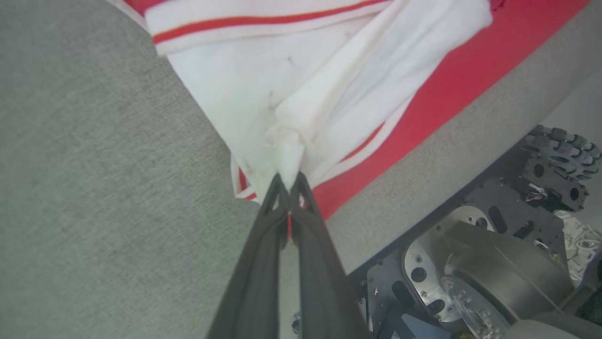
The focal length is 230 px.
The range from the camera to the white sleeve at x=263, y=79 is 5.1 inches.
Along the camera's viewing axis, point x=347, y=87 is 4.8 inches out.
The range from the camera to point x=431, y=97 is 6.1 inches.
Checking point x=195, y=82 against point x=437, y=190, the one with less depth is point x=195, y=82.
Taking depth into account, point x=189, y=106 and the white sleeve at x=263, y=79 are 1.8 inches apart.
